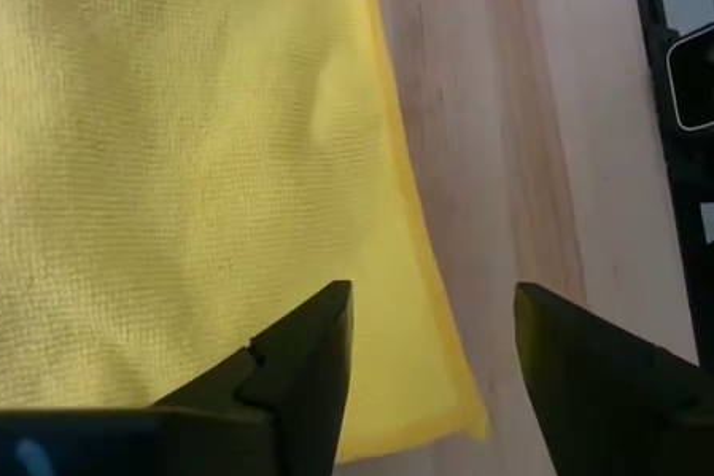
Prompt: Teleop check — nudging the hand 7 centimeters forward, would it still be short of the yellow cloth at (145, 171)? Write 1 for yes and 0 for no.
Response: 0

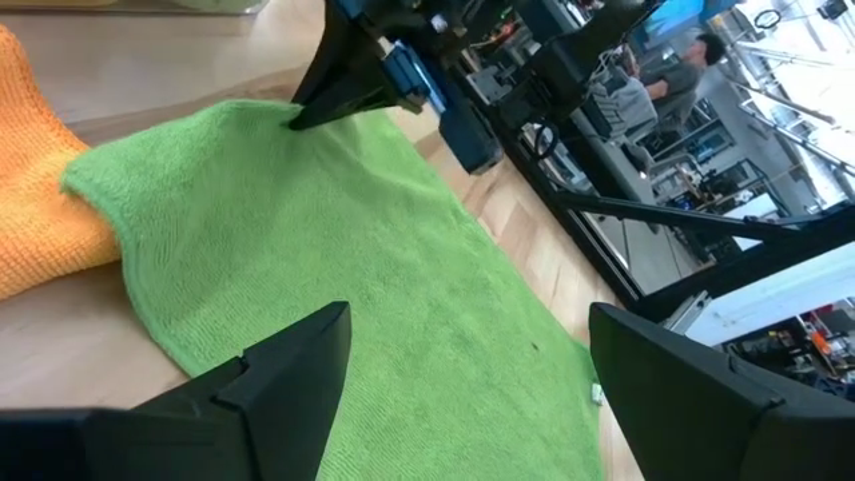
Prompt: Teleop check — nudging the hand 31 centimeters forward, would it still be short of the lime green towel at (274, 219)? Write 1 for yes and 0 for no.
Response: 0

